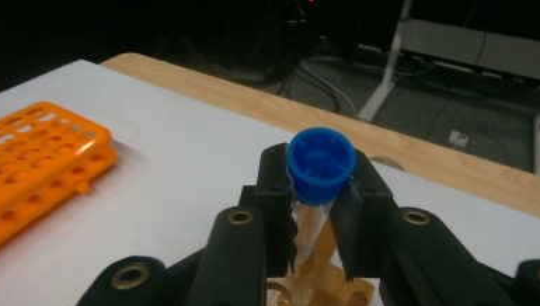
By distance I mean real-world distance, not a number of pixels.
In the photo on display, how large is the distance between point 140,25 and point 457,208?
1541 mm

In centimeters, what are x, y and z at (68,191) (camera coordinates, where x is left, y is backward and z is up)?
(19.8, -30.4, -3.8)

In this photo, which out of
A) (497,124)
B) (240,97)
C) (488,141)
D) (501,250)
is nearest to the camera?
(501,250)

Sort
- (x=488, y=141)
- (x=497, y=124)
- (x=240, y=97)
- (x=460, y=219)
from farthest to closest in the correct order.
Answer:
(x=497, y=124) > (x=488, y=141) > (x=240, y=97) > (x=460, y=219)

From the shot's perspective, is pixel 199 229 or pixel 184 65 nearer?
pixel 199 229

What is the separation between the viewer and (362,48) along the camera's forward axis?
2072 mm

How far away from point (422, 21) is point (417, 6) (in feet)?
0.597

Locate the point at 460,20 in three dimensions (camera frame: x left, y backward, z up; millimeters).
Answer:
(-975, -1514, 677)

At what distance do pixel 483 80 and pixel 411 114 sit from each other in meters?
0.652

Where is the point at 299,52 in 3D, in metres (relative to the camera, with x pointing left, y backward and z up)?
(-0.187, -1.908, 0.629)

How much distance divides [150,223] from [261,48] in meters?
1.378

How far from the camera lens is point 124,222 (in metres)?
0.296

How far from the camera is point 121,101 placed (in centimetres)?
45.5

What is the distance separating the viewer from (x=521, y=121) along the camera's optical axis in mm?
1468

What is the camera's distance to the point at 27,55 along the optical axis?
104.0 cm

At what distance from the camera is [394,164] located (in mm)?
381

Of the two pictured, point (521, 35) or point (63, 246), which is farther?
point (521, 35)

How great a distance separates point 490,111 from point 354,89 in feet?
2.309

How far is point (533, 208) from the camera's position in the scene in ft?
1.066

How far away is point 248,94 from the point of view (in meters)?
0.506

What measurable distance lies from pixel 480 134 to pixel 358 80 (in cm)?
69.7

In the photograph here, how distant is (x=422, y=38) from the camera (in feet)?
4.800

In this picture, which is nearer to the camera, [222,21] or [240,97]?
[240,97]
